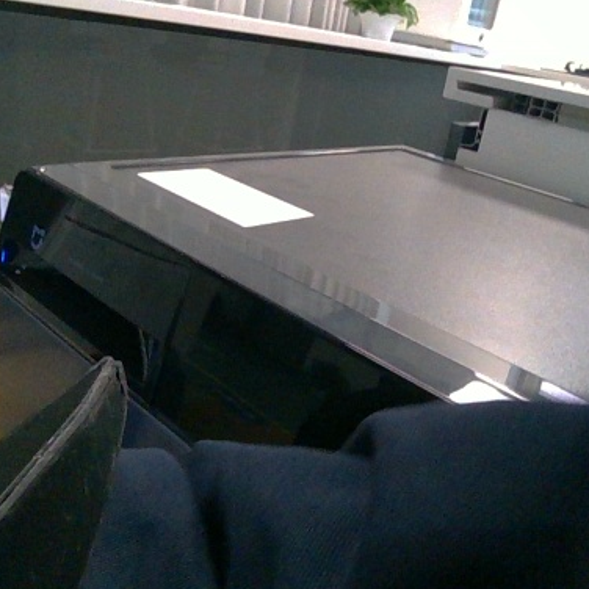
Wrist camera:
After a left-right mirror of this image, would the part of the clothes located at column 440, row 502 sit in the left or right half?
left
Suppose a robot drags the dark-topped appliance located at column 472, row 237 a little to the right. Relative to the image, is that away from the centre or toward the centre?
away from the centre
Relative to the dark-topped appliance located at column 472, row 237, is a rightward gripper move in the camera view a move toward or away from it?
toward
